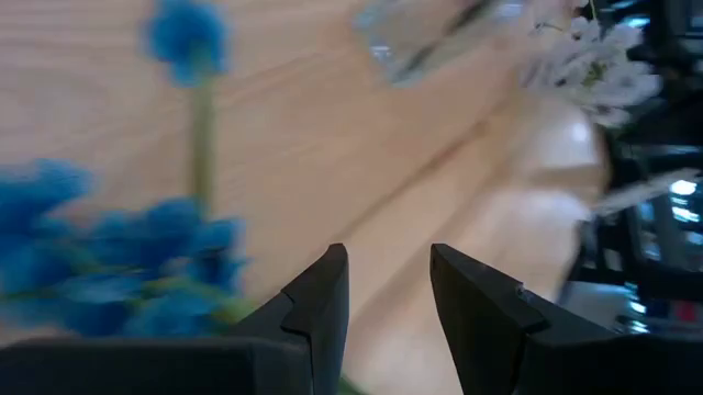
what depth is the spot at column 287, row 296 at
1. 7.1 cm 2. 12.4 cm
1.
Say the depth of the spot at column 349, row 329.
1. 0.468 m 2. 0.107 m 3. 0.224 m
3.
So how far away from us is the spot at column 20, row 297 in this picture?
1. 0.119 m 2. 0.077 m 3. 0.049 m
1.
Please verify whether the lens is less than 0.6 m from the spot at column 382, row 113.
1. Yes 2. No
1.
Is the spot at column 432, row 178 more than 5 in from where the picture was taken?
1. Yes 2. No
1.
